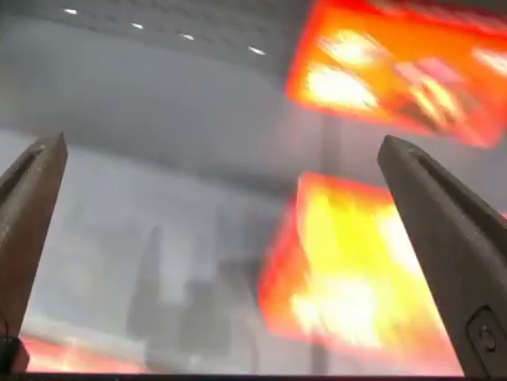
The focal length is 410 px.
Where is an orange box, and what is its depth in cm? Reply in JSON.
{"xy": [424, 66], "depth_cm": 35.5}
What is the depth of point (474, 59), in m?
0.34
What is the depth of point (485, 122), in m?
0.38
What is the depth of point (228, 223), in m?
0.32
